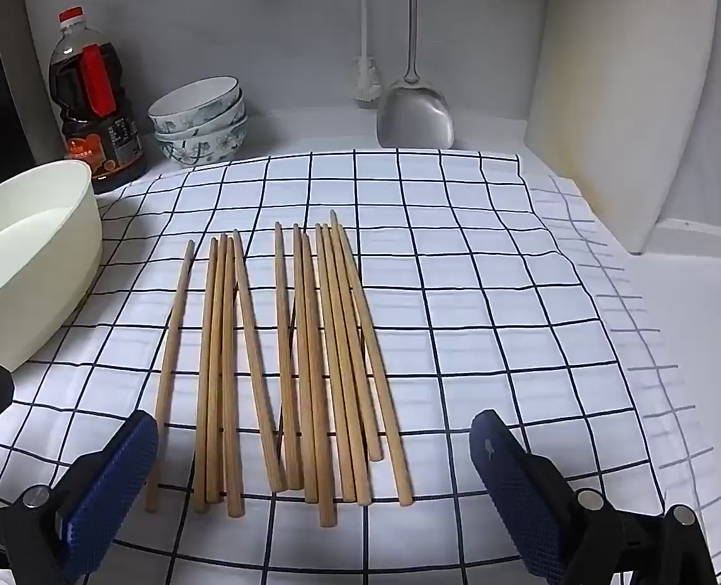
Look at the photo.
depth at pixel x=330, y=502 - 17.0 centimetres
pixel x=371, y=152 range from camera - 40.7 centimetres
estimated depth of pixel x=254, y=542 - 15.3 centimetres
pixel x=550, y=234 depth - 33.8 centimetres
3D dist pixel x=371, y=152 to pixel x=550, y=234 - 20.7 centimetres
